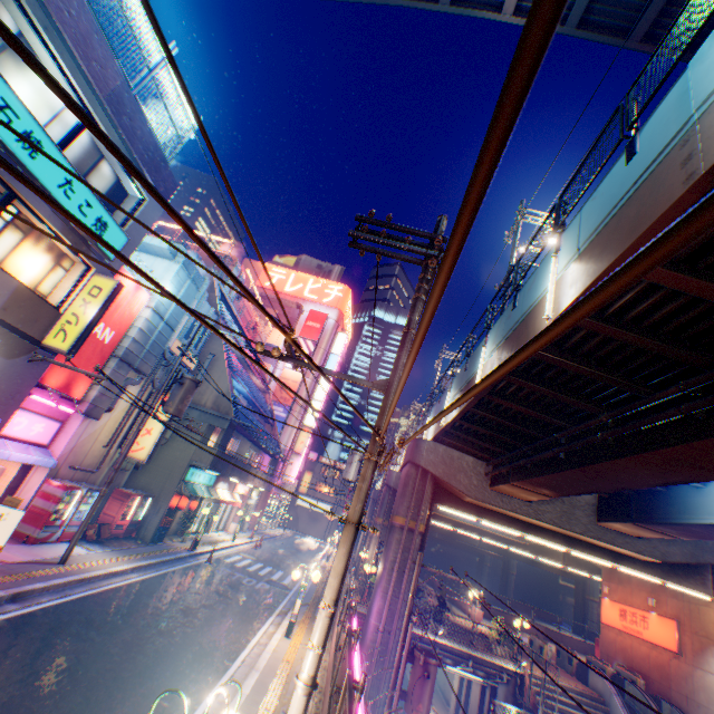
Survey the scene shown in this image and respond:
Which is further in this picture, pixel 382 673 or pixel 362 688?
pixel 382 673

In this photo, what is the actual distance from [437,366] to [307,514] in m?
43.4

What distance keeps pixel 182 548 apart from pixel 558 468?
1915 cm

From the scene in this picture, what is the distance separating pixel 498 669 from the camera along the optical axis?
19656 millimetres

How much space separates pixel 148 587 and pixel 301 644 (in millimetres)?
5934

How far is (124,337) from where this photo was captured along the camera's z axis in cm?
1481

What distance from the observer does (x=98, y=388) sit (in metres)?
14.0

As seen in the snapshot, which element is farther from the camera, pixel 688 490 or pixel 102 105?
pixel 688 490

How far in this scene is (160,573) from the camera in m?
14.9

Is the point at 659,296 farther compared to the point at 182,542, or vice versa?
the point at 182,542

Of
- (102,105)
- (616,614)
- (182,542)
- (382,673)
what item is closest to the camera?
(102,105)

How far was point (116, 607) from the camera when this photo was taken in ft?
34.8

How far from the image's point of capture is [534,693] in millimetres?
17797

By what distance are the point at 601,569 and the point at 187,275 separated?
1385 inches

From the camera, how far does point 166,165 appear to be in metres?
12.2

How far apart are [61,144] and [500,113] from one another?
487 inches

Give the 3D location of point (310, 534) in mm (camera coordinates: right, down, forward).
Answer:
(-7652, 29408, 59000)

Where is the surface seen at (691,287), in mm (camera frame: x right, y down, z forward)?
(5564, -1161, 5945)

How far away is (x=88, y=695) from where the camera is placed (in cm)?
674

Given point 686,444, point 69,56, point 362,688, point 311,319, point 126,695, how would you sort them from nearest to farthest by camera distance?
point 362,688 < point 126,695 < point 686,444 < point 69,56 < point 311,319

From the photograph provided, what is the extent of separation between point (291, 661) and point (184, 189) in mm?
79692

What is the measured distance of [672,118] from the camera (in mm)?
5508

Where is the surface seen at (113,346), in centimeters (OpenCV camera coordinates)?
(-978, -43, 1433)
